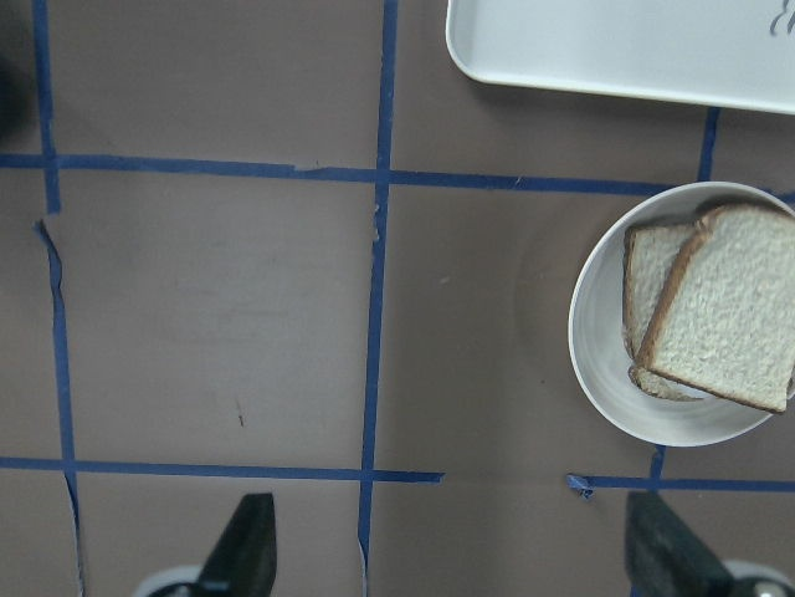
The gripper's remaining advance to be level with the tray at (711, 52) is 272 mm.
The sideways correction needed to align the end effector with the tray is 210 mm to the right.
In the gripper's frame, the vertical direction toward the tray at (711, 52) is up.
